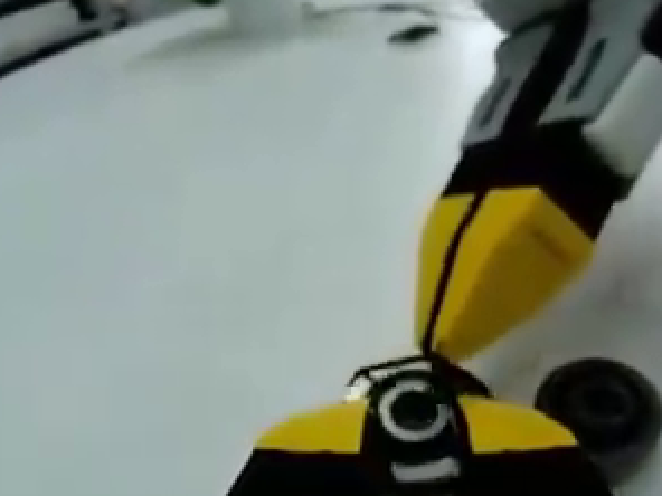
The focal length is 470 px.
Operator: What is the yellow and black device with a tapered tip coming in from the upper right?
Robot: Part of a robot arm or gripper
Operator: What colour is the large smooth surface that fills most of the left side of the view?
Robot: It is a pale greyish white.
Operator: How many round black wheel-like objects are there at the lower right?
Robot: There is one round black object at the lower right.
Operator: Can you tell how far the spot @ x=412, y=412 is from the camera (centimeters)? Roughly is fine.
Robot: Roughly 13 cm.
